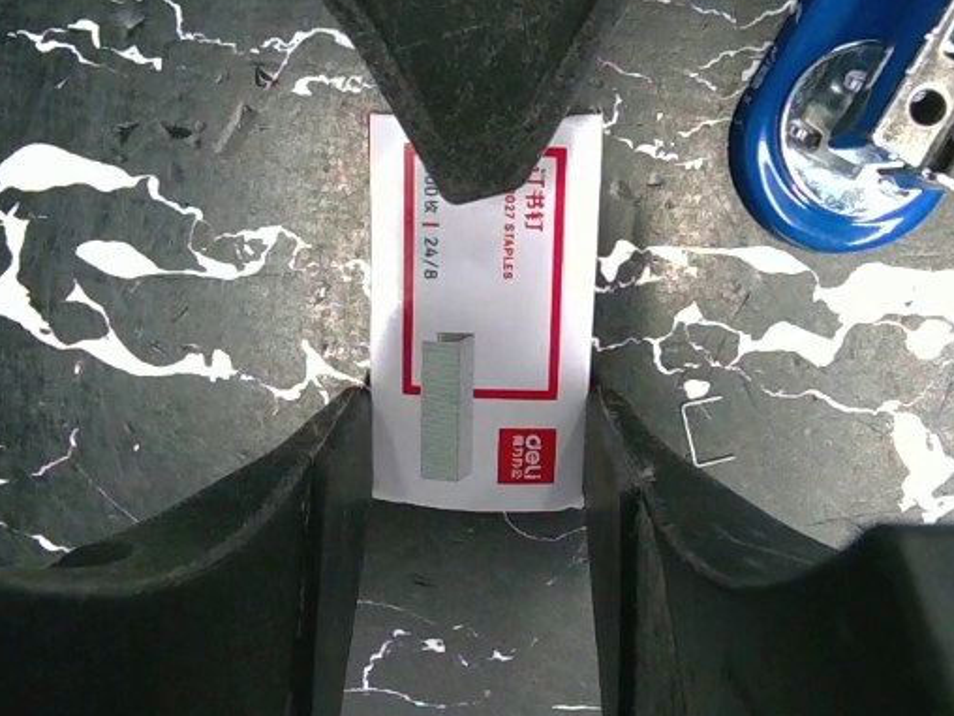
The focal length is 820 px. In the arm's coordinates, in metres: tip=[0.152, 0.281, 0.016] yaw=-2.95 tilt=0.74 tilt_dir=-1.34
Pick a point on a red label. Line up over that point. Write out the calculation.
Red label: at (487, 339)
Spot straight below the gripper: (478, 405)
Offset right in the image: about 0.002 m
Offset up in the image: about 0.014 m
Image right, in the arm's axes = (cos(yaw), sin(yaw)) = (cos(-2.95), sin(-2.95)) = (-0.982, -0.190)
Image up, in the arm's axes = (-sin(yaw), cos(yaw)) = (0.190, -0.982)
Move = offset right * image right + offset up * image up = 0.002 * (-0.982, -0.190) + 0.014 * (0.190, -0.982) = (0.001, -0.014) m
New position = tip + move = (0.152, 0.281) + (0.001, -0.014) = (0.153, 0.267) m
Length of the move = sqrt(0.001^2 + (-0.014)^2) = 0.014 m
Lined up before moving (within 0.02 m)? 0.014 < 0.02, so yes
